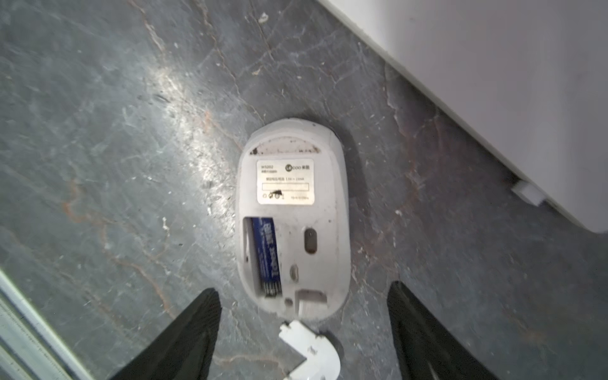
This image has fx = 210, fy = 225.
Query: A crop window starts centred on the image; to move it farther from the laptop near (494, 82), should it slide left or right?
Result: left
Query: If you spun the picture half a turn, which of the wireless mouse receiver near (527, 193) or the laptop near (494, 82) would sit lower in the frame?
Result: the laptop
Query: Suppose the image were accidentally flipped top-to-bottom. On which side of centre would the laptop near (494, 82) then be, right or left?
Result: right
